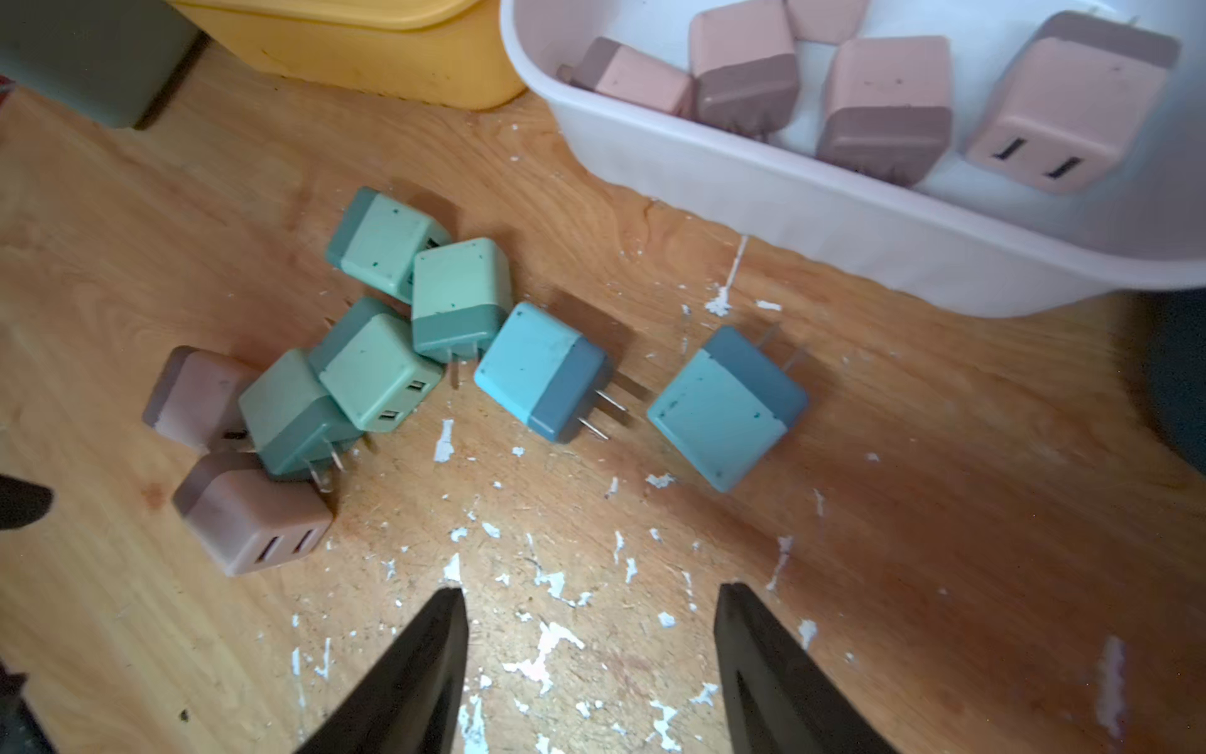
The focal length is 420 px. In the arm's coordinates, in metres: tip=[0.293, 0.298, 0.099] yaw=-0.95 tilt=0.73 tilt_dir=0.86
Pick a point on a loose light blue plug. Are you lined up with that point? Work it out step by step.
Loose light blue plug: at (723, 411)
Spot straight below the gripper: (633, 549)
Error right in the picture ~ 0.036 m
Error up in the picture ~ 0.049 m
Picture right, in the arm's axes = (cos(yaw), sin(yaw)) = (cos(-0.95), sin(-0.95)) = (0.582, -0.813)
Picture up, in the arm's axes = (-sin(yaw), cos(yaw)) = (0.813, 0.582)
Move = error right * picture right + error up * picture up = 0.036 * (0.582, -0.813) + 0.049 * (0.813, 0.582) = (0.061, -0.001) m
Goal = tip + move = (0.293, 0.298) + (0.061, -0.001) = (0.354, 0.297) m
Length of the move = sqrt(0.061**2 + (-0.001)**2) = 0.061 m
Lined up (within 0.02 m)? 0.061 >= 0.02, so no
